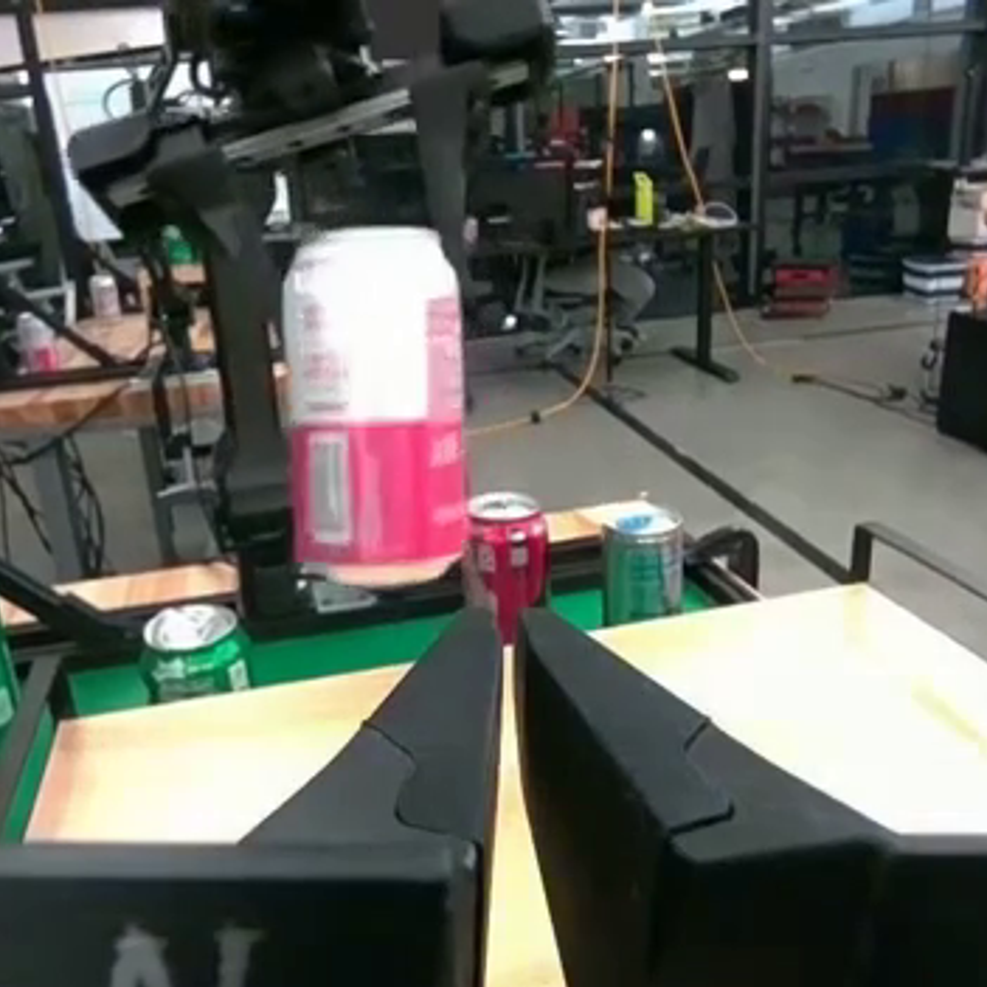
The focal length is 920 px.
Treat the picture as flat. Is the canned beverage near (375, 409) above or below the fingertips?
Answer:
The canned beverage near (375, 409) appears above the fingertips in the picture.
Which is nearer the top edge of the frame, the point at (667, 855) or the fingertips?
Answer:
The fingertips are closer to the top edge than the point at (667, 855).
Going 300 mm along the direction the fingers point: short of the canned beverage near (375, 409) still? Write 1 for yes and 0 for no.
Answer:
0
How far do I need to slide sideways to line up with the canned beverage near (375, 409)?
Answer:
About 1 in to the left.
